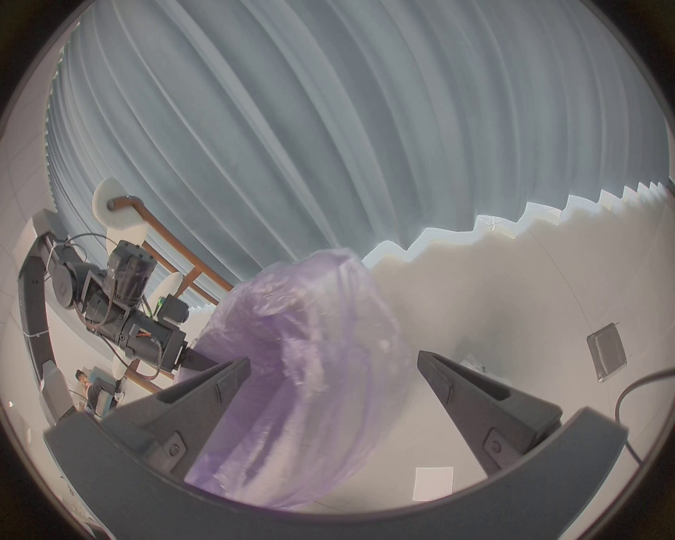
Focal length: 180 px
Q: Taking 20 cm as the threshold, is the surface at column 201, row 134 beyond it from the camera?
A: yep
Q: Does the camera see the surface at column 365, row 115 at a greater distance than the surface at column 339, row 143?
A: nope
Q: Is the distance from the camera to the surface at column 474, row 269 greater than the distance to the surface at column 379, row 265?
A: nope
